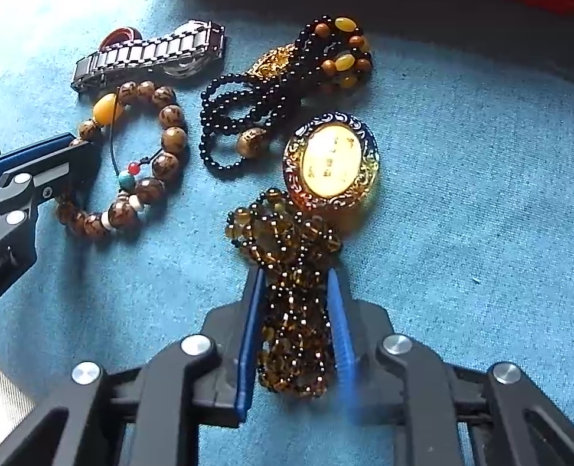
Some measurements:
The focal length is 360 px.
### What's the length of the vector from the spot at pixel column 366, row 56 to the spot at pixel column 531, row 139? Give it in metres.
0.075 metres.

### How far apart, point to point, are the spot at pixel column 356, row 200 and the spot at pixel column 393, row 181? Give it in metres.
0.018 metres.

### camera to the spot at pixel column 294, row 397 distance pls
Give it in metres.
0.124 metres.

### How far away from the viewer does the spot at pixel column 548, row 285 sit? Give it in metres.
0.108 metres.

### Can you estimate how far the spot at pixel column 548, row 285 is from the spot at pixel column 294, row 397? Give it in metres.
0.102 metres.

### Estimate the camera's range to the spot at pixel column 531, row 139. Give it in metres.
0.115 metres.

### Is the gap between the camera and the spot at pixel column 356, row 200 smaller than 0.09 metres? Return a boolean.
False

